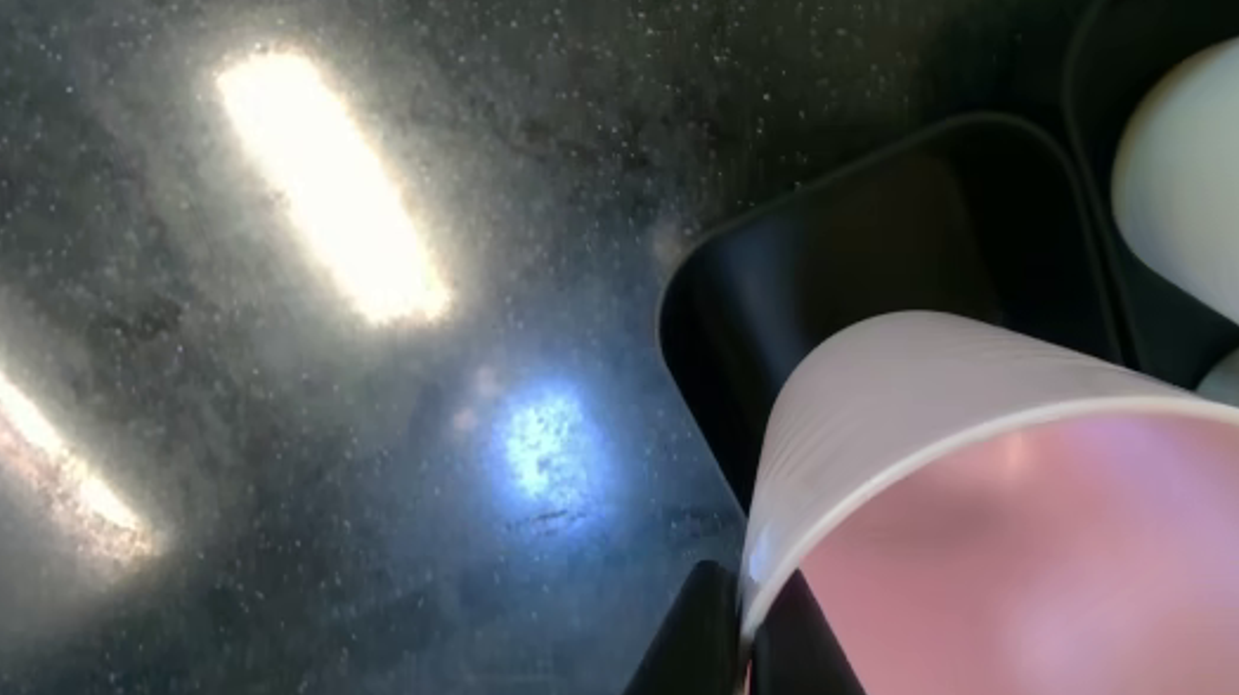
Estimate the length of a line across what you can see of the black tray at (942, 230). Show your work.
Physical span ≈ 11.2 cm
Edges: (674, 380), (1087, 220)
Span in pixels = √((1087 - 674)² + (380 - 220)²) = 443 px
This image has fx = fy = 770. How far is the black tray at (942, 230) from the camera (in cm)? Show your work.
Distance = focal length × physical span / span in pixels = 770 × 11.2 / 443 = 19.5 cm
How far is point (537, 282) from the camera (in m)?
0.20
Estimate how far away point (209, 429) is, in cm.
20.0
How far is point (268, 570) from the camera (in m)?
0.21
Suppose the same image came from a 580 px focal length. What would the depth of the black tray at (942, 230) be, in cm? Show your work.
Distance = focal length × physical span / span in pixels = 580 × 11.2 / 443 = 14.7 cm
